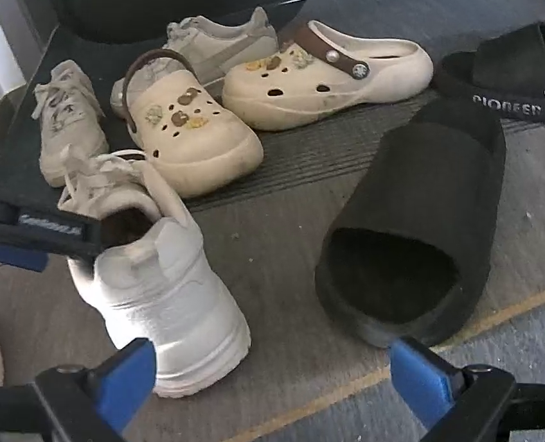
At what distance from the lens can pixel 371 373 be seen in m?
0.290

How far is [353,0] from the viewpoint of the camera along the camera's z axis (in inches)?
36.86

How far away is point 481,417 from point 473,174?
26.9cm

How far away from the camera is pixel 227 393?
11.97 inches

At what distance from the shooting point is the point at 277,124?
0.536 meters

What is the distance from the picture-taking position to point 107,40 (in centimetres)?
104.3

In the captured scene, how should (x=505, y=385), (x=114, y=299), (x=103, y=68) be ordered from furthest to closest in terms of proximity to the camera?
(x=103, y=68) > (x=114, y=299) > (x=505, y=385)

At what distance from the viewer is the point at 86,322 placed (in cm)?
38.7

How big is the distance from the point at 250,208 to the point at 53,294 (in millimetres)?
209

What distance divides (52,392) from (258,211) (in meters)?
0.371

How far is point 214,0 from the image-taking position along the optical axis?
3.368 ft

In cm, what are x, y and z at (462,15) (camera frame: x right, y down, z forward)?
(33.1, -36.4, 74.6)

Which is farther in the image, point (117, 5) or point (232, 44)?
point (117, 5)

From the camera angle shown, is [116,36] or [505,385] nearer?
[505,385]

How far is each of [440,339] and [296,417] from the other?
3.96 inches

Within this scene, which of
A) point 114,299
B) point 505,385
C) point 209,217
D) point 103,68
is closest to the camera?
point 505,385

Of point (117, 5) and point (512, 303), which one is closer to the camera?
point (512, 303)

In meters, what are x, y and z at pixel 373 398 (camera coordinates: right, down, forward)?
(0.062, 0.108, 0.277)

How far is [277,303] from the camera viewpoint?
0.357m

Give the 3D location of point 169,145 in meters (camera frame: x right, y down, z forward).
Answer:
(-0.102, -0.075, 0.468)

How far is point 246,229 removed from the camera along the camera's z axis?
43.2 centimetres

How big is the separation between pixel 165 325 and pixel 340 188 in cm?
24.0

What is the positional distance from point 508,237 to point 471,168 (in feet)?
0.251
